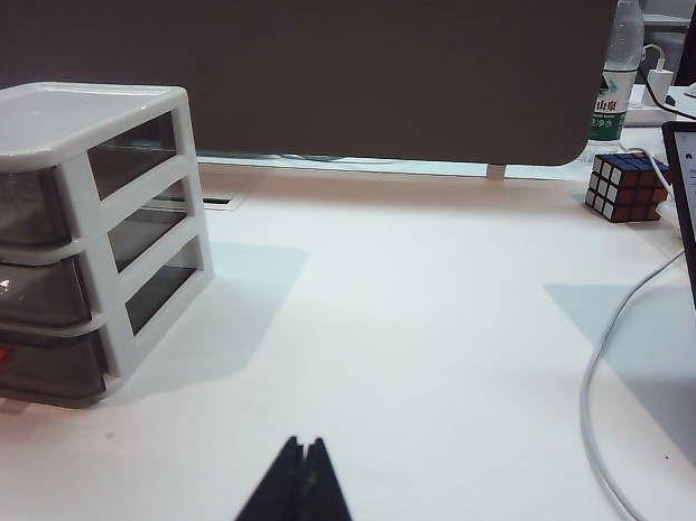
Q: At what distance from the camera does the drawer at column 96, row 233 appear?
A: Roughly 28.9 cm from the viewpoint.
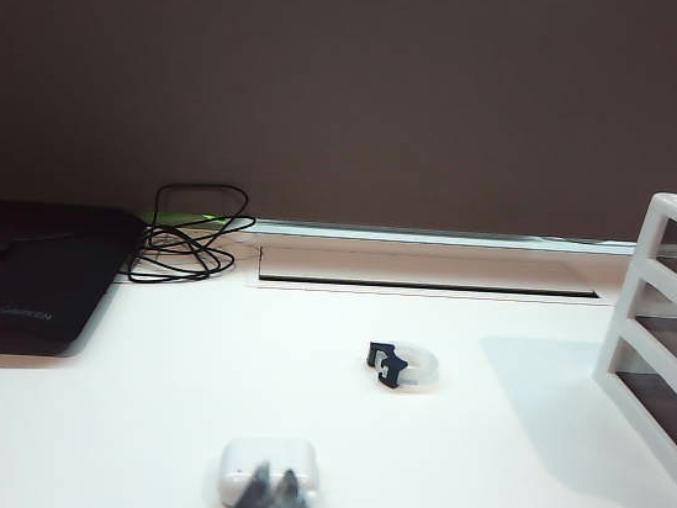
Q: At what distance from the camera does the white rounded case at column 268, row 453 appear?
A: Roughly 32.0 cm from the viewpoint.
